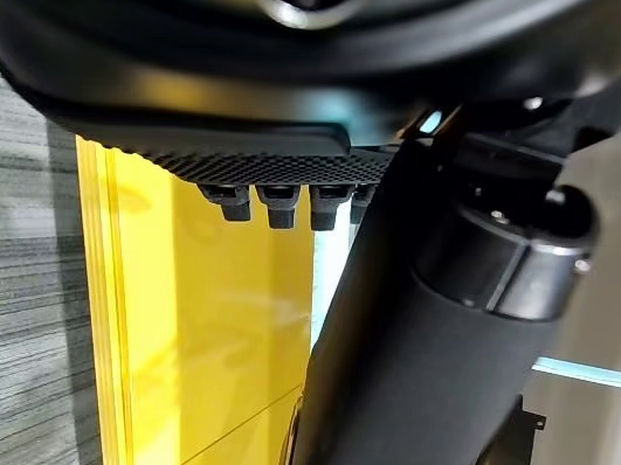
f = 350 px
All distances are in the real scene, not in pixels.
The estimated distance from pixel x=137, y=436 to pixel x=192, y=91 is 0.553 metres.
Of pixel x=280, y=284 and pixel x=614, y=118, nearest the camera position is pixel x=614, y=118.
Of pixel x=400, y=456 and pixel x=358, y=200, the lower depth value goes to pixel x=400, y=456.
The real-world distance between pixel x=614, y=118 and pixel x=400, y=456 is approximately 0.067 metres.
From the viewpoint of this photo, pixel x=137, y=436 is 0.465 metres away.
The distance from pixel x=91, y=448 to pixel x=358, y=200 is 0.756 metres.
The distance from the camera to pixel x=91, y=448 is 0.625 metres.
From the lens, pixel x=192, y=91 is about 0.051 metres away.
